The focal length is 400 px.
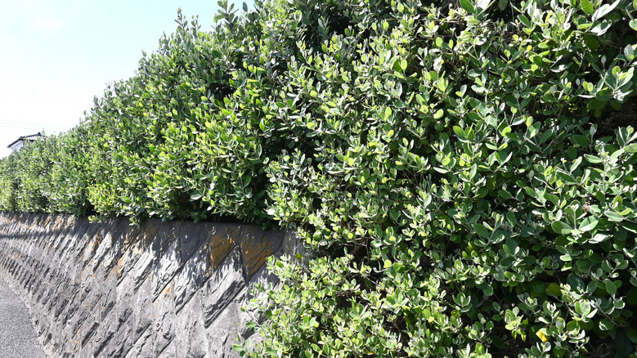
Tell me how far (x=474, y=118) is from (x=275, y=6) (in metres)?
1.97

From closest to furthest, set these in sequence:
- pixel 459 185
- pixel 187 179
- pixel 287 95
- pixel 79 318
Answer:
pixel 459 185 < pixel 287 95 < pixel 187 179 < pixel 79 318

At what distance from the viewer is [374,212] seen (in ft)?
7.47

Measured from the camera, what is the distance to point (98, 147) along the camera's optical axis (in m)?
5.99

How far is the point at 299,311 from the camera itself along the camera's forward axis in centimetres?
259

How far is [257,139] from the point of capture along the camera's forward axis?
10.3 ft

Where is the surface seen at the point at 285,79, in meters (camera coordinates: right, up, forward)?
(-0.26, 0.77, 3.10)

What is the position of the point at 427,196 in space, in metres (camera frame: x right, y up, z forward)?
(0.56, -0.09, 2.06)

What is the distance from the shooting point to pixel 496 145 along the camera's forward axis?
6.01 ft

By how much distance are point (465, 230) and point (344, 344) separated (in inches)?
37.5

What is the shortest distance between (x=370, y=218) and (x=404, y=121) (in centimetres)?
59

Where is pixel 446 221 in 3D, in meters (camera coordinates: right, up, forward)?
(0.66, -0.22, 2.04)

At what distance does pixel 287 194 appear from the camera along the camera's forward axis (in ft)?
9.28

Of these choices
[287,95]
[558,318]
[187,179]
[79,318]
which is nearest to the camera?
[558,318]

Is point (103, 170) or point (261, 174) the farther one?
point (103, 170)

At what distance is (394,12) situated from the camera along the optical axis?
2.56 meters

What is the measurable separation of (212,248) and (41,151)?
28.3 ft

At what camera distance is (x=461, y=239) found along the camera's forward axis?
2.10m

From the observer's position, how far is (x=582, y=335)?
1.59 m

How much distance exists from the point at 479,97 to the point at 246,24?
2.28m

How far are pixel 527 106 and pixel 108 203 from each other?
5.16m

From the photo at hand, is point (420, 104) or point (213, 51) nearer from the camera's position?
point (420, 104)
